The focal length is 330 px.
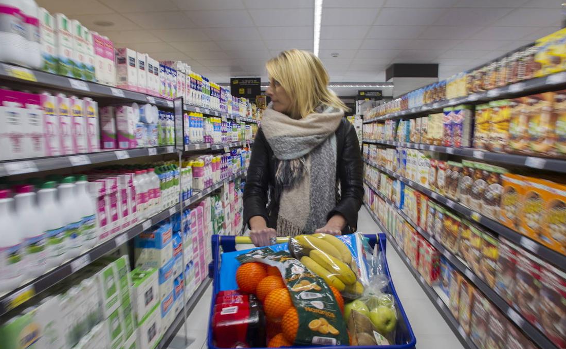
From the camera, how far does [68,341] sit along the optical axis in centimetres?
142

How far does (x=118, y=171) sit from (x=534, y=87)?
7.66 ft

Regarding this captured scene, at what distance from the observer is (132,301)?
1933 millimetres

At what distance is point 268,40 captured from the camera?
22.6ft

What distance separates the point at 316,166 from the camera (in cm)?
166

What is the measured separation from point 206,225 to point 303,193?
1.89 m

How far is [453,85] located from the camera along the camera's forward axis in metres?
2.62

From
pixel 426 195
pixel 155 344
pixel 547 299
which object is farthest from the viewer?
pixel 426 195

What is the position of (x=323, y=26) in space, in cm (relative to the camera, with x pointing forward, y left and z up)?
(596, -72, 262)

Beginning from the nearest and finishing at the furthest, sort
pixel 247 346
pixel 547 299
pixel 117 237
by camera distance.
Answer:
pixel 247 346
pixel 547 299
pixel 117 237

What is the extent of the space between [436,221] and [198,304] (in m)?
2.23

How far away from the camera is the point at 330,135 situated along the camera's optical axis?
1.66m

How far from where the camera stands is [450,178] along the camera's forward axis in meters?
2.60

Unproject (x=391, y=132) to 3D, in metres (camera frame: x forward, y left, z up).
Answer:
(4.56, -1.50, 0.57)

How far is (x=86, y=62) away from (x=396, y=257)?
372 centimetres

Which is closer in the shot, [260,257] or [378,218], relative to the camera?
[260,257]

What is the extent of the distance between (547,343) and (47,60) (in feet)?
8.32

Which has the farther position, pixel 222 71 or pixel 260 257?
pixel 222 71

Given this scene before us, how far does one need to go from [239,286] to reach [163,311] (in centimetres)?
169

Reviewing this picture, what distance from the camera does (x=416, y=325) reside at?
8.64 ft

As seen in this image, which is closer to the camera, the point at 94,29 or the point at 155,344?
the point at 155,344

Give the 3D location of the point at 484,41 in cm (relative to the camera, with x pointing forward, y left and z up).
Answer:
(676, -412, 271)

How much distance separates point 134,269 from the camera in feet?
7.22
